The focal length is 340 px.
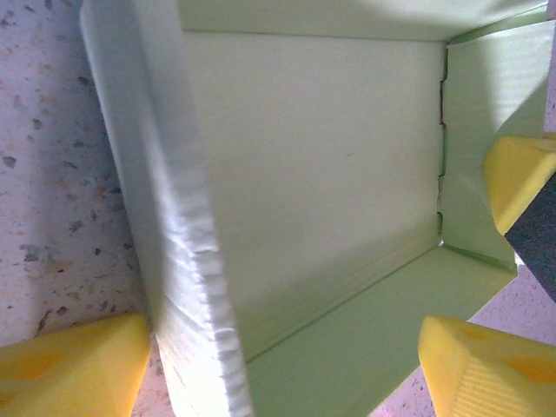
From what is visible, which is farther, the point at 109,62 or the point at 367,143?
the point at 367,143

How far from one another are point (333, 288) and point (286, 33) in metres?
0.094

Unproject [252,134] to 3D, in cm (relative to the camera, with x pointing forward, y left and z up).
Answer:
(10.1, 0.8, 2.2)

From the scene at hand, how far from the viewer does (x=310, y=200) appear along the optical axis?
0.120 m

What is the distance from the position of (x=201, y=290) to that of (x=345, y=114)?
0.089 meters

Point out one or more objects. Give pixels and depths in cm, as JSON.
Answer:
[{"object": "box", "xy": [330, 174], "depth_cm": 12.4}]

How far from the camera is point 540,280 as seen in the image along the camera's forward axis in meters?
0.120

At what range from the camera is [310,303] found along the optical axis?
129 mm

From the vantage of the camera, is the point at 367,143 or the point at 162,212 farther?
the point at 367,143

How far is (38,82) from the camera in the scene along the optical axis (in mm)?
72

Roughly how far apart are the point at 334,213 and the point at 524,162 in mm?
71

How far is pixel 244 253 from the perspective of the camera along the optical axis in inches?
4.25

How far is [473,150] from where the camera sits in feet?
0.511

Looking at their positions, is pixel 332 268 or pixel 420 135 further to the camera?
pixel 420 135

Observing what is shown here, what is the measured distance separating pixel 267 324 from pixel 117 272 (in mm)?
55

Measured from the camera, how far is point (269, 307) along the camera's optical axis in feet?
0.386

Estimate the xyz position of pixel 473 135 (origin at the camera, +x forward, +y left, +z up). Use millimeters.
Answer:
(154, -90, 33)

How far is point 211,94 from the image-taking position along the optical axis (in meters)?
0.092
